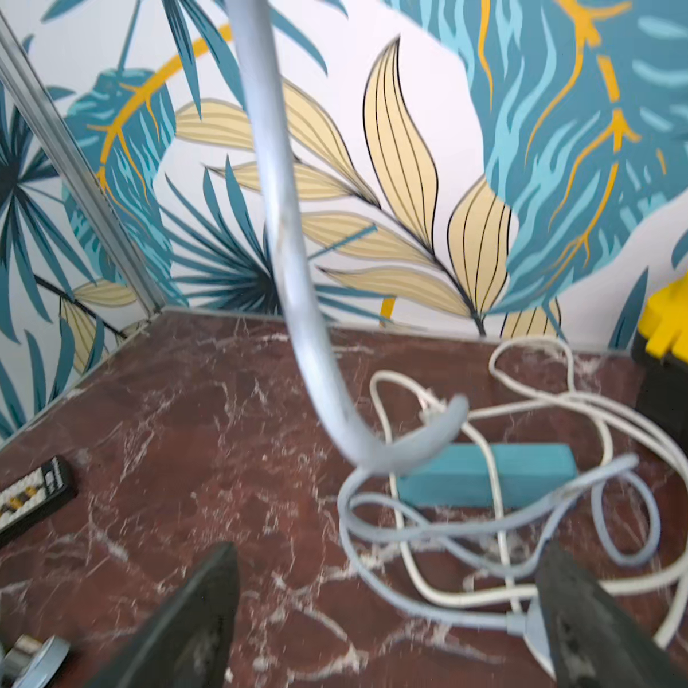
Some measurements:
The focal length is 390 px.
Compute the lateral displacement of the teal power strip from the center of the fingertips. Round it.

right: 13 cm

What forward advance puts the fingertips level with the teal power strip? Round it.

about 19 cm

